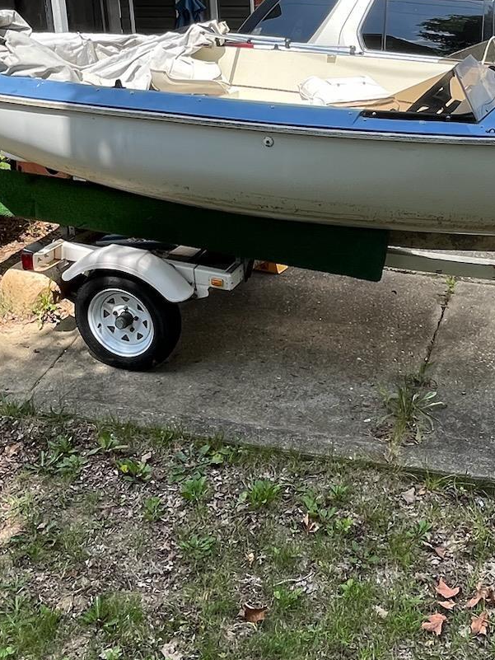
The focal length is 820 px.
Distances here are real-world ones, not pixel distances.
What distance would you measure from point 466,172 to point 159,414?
6.04 feet

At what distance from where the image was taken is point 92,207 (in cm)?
434

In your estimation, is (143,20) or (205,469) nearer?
(205,469)

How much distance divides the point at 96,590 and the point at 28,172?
2371mm

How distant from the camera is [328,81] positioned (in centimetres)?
452

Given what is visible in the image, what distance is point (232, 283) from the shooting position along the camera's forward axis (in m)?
4.19

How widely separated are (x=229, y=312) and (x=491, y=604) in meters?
2.58

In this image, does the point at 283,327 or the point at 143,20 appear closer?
the point at 283,327

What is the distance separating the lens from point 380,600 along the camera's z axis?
3.01 m

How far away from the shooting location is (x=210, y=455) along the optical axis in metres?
3.79

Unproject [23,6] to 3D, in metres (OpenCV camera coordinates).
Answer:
(-2.94, -4.22, 10.49)

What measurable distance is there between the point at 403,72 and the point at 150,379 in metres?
2.42

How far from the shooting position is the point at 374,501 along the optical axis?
346cm

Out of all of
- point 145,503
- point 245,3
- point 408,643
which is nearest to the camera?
point 408,643

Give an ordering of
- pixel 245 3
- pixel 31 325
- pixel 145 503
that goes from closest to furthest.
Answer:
1. pixel 145 503
2. pixel 31 325
3. pixel 245 3

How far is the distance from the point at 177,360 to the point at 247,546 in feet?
5.04

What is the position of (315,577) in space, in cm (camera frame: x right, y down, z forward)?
(25, 88, 313)

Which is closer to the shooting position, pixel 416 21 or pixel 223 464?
pixel 223 464

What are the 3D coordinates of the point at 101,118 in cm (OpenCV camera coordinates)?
(-70, -101, 389)

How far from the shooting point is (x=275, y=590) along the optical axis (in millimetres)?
3062

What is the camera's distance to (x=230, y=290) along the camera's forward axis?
487cm

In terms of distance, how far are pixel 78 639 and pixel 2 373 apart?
195 cm

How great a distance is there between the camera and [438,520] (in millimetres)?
3356
